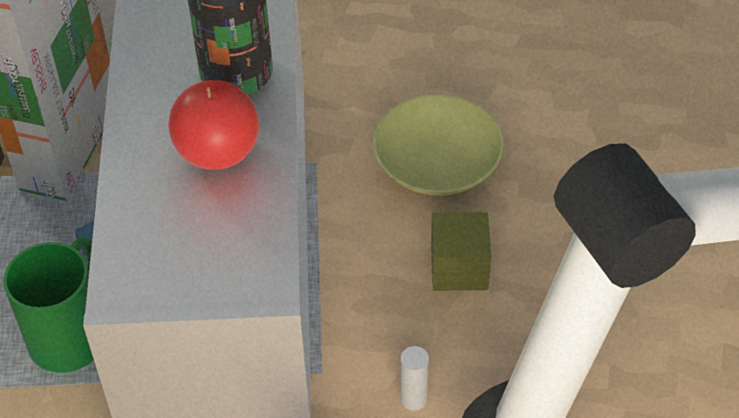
- viewer distance to the cylinder near <414, 378>: 1.3 metres
- true distance the block near <460, 251> to the bowl near <437, 144>: 0.2 metres
- the block near <460, 251> range from camera: 1.4 metres
